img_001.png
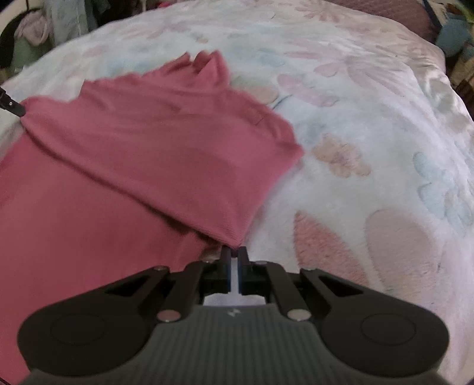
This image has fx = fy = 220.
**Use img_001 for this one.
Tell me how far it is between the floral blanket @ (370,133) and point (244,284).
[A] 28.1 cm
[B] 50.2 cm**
A

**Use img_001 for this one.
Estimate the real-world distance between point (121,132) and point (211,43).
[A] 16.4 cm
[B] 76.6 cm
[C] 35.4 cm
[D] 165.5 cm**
C

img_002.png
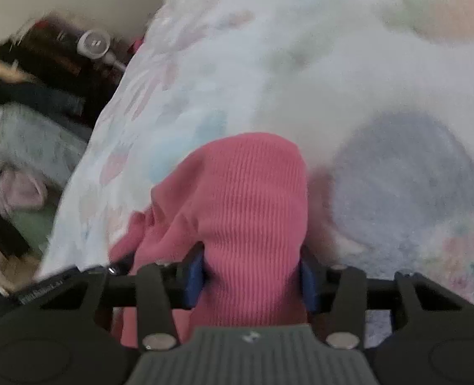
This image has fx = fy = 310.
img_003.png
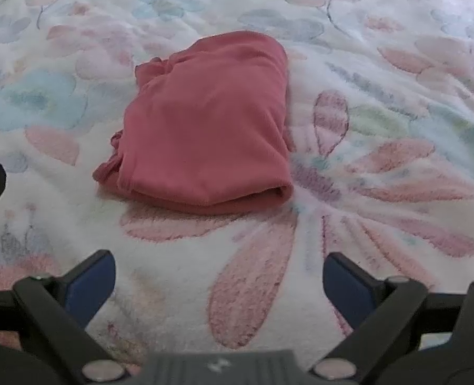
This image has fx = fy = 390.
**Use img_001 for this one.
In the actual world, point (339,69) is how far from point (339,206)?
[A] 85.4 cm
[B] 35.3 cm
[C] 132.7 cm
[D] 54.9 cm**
B

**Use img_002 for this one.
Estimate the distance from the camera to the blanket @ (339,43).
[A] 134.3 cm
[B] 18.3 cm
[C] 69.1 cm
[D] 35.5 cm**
B

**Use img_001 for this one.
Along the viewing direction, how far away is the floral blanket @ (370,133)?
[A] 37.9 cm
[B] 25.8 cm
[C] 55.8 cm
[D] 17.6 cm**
B

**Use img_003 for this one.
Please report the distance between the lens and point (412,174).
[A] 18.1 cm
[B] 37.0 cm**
B

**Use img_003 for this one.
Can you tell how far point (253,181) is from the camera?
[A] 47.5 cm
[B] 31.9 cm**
B

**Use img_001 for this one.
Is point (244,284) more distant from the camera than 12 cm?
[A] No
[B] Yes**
A

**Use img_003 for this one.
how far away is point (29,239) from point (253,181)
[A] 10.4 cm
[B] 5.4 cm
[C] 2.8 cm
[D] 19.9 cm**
D

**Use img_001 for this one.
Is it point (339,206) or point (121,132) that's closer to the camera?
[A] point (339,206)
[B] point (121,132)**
A

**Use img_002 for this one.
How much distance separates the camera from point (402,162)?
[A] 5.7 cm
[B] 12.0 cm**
B

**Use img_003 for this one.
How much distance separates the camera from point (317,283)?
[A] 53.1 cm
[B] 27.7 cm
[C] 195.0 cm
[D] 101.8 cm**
B

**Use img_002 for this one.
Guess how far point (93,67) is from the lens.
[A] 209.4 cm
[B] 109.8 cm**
A

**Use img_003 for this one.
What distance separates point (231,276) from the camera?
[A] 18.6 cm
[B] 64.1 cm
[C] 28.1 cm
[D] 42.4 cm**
C

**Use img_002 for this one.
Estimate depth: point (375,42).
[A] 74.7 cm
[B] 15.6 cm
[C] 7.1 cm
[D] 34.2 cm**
B

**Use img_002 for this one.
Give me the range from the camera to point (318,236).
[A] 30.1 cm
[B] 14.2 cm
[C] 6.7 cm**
B

